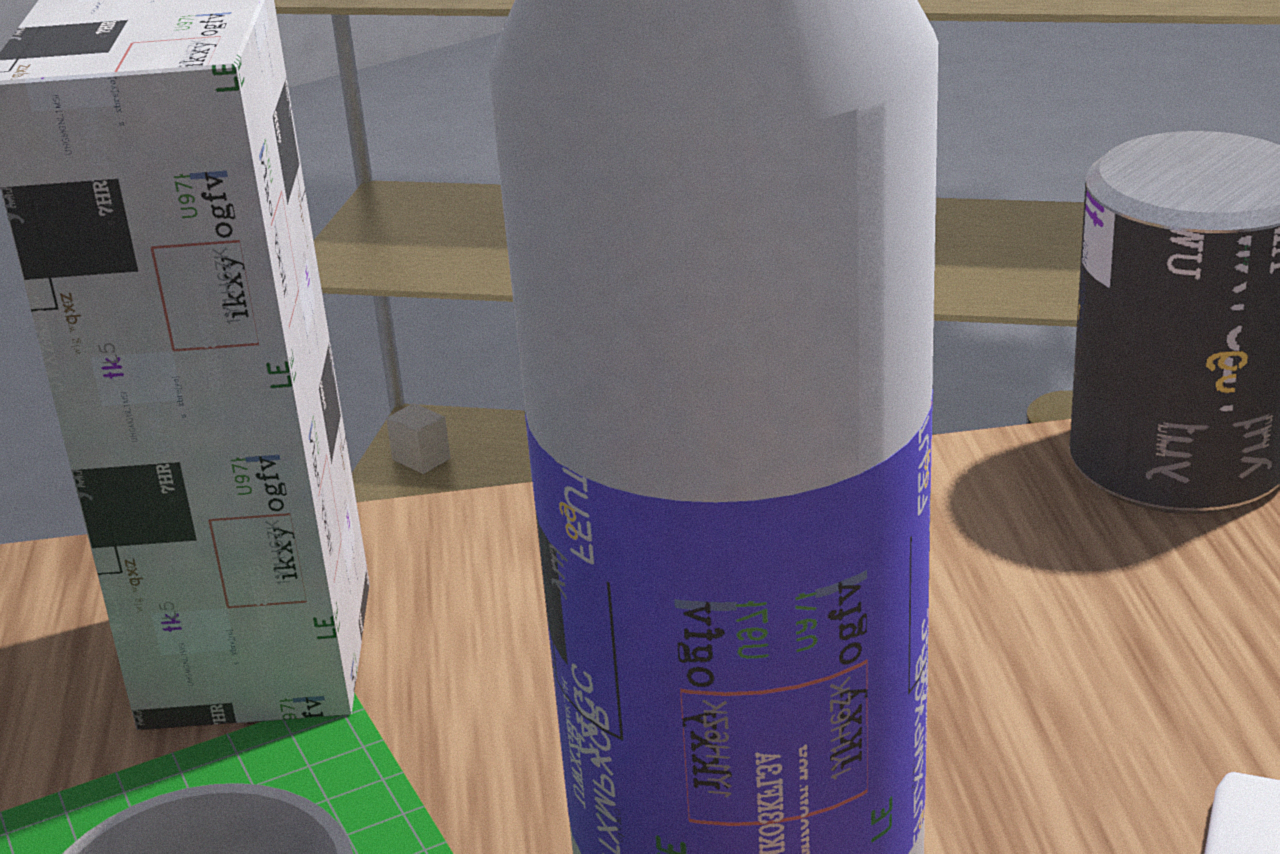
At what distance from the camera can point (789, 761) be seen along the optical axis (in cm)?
41.0

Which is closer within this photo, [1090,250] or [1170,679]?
[1170,679]

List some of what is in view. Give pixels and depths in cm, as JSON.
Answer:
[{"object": "can", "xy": [1180, 323], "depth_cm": 59.8}]

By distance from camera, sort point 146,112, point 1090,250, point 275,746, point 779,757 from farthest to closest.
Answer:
point 1090,250
point 275,746
point 146,112
point 779,757

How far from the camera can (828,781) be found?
0.416m

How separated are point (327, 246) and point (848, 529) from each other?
135.8 centimetres

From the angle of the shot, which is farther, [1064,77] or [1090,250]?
[1064,77]

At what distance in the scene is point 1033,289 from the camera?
5.036 ft

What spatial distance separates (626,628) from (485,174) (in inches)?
108.22

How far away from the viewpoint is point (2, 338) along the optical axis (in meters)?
2.693

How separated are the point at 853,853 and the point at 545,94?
189 mm

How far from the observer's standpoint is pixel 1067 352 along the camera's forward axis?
8.088ft

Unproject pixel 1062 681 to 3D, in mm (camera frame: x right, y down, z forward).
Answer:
(125, 76, 565)

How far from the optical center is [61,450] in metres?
2.409

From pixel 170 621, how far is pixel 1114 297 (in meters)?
0.310

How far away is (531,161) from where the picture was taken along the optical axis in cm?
35.8

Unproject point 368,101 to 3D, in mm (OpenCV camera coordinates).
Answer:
(-489, -586, 3425)

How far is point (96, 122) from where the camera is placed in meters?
0.473
